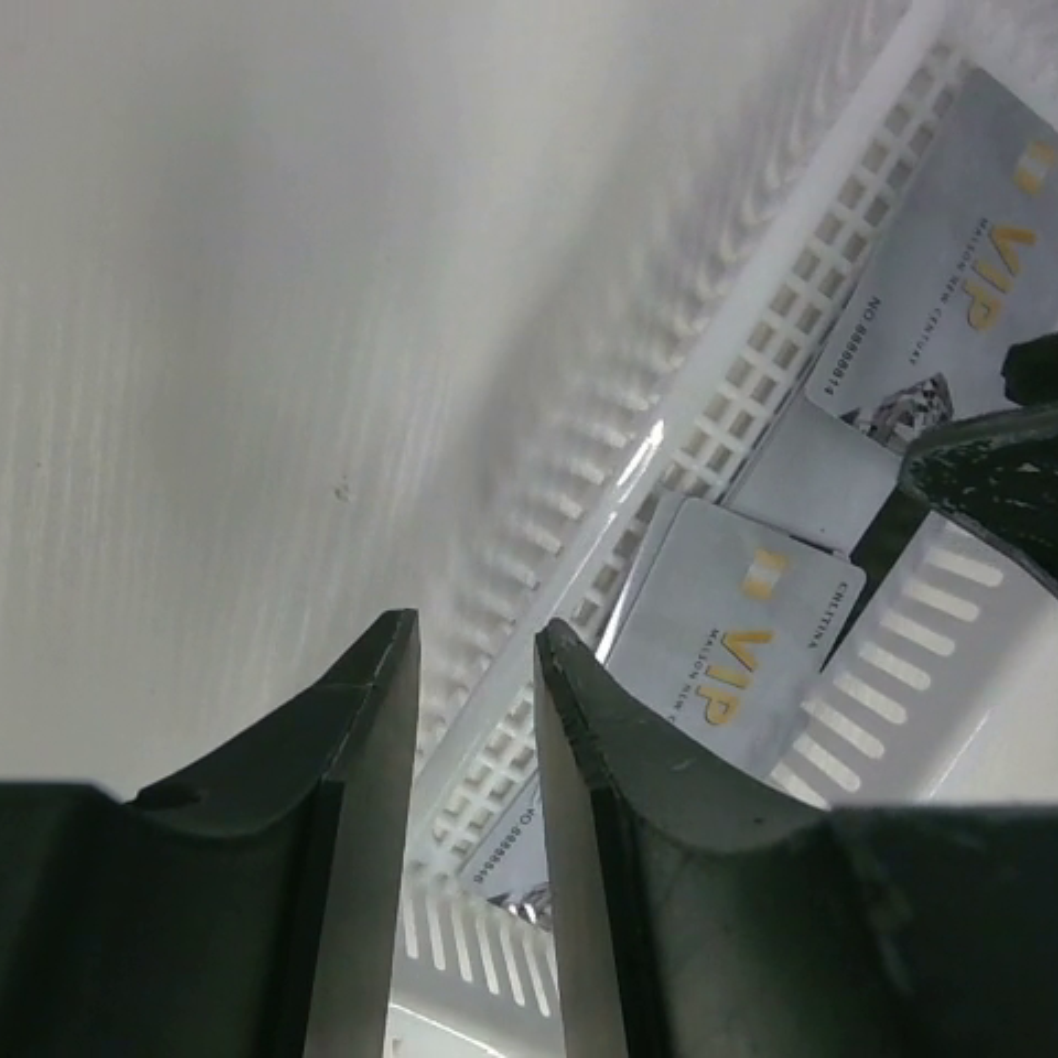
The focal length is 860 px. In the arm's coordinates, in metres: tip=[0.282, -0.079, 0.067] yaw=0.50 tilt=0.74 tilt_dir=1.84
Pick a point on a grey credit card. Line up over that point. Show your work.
Grey credit card: at (979, 258)
Going straight down, the gripper lands at: (427, 577)
Gap right in the picture: about 0.132 m
Gap up in the picture: about 0.073 m
Picture right, in the arm's axes = (cos(yaw), sin(yaw)) = (cos(0.50), sin(0.50)) = (0.878, 0.479)
Picture up, in the arm's axes = (-sin(yaw), cos(yaw)) = (-0.479, 0.878)
Move = gap right * picture right + gap up * picture up = 0.132 * (0.878, 0.479) + 0.073 * (-0.479, 0.878) = (0.081, 0.127) m
Target = tip + move = (0.282, -0.079) + (0.081, 0.127) = (0.363, 0.048) m
Distance to move = sqrt(0.081^2 + 0.127^2) = 0.151 m
Already lined up (within 0.02 m)? 0.151 >= 0.02, so no
